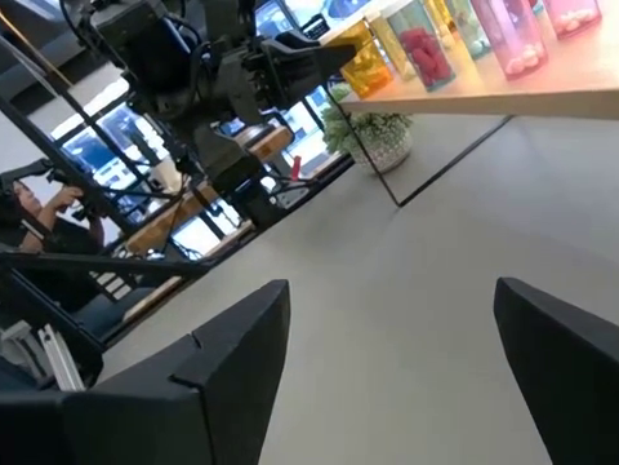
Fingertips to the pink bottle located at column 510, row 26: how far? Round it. 16cm
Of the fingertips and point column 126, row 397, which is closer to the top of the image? the fingertips
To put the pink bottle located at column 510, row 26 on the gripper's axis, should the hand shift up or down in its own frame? up
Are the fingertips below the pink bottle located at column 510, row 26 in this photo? yes
